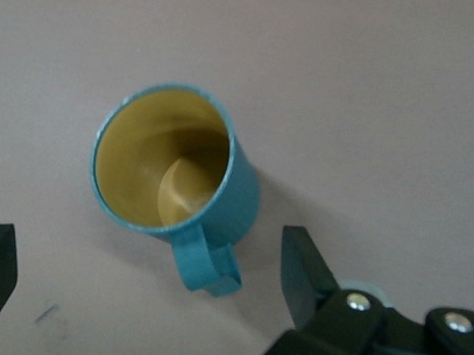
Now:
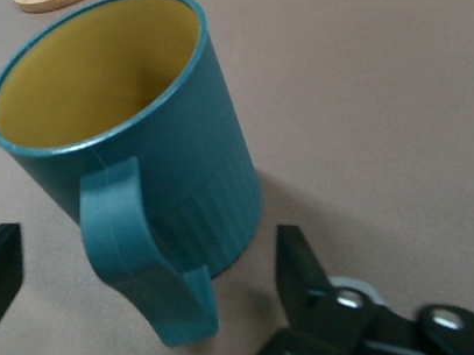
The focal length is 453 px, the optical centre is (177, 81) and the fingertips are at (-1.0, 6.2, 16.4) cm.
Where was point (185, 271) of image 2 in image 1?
[217, 248]
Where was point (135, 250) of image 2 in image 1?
[209, 280]
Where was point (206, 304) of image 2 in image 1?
[232, 269]
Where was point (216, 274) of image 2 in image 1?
[233, 242]
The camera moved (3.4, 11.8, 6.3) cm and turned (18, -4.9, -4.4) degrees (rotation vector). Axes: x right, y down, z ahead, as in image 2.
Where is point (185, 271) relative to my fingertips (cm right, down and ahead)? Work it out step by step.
Same point in image 1: (217, 248)
Lens distortion: small
Corrected for the turn = (217, 248) rotated by (-18, 4.9, 4.4) degrees = (247, 446)
Shift in y = 446 - 271 = 175 px
Pixels from centre = 446 - 81 = 365 px
Depth = (focal length * move down - pixels from centre * move ahead) / shift = (453 * 11.8 - 365 * 6.3) / 175 = (5345.4 - 2299.5) / 175 = 3045.9 / 175 = 17.4 cm
Right of the camera = (x - centre x) * depth / focal length = (185 - 177) * 17.4 / 453 = 0.3 cm
Down from the camera = (y - centre y) * depth / focal length = (271 - 81) * 17.4 / 453 = 7.3 cm
From the fingertips = (right, down, depth) - fingertips = (0.3, 7.3, 17.4) - (-1.0, 6.2, 16.4) = (1.3, 1.1, 1.0) cm
Is that point where the fingertips would close? maybe
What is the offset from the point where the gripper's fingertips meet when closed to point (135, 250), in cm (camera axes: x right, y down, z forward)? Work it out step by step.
Same point in image 1: (209, 280)
Lens distortion: small
Corrected for the turn = (209, 280) rotated by (-18, 4.9, 4.4) degrees = (235, 492)
Shift in y = 492 - 250 = 242 px
Pixels from centre = 492 - 81 = 411 px
Depth = (focal length * move down - pixels from centre * move ahead) / shift = (453 * 11.8 - 411 * 6.3) / 242 = (5345.4 - 2589.3) / 242 = 2756.1 / 242 = 11.4 cm
Right of the camera = (x - centre x) * depth / focal length = (135 - 177) * 11.4 / 453 = -1.1 cm
Down from the camera = (y - centre y) * depth / focal length = (250 - 81) * 11.4 / 453 = 4.3 cm
From the fingertips = (right, down, depth) - fingertips = (-1.1, 4.3, 11.4) - (-1.0, 6.2, 16.4) = (-0.1, -1.9, -5.0) cm
Is that point where the fingertips would close? no
